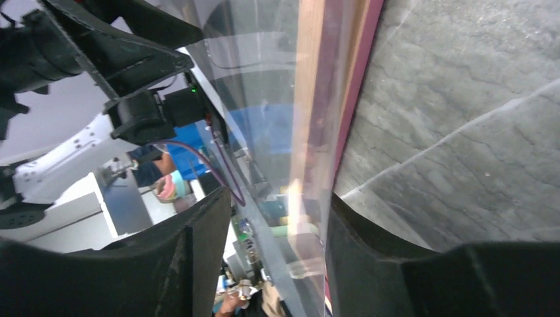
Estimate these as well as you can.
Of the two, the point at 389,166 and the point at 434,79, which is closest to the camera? The point at 434,79.
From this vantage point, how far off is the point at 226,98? Close to 0.365m.
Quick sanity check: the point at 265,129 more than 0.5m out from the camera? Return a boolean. False
